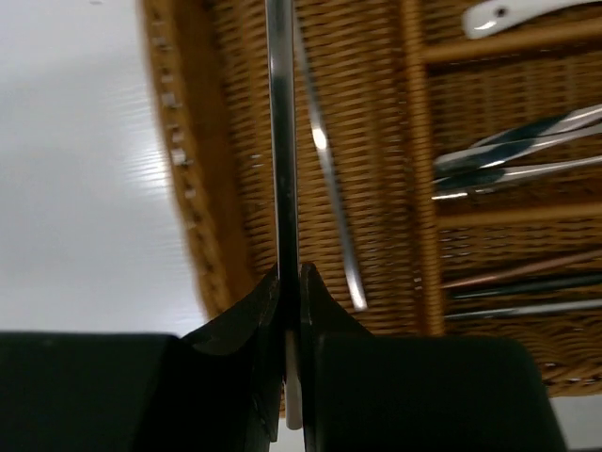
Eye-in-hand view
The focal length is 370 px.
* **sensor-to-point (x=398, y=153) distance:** 9.2 in
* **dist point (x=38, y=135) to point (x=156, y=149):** 3.3 in
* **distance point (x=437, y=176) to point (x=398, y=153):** 1.2 in
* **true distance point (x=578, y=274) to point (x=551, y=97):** 4.6 in
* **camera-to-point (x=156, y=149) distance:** 9.9 in
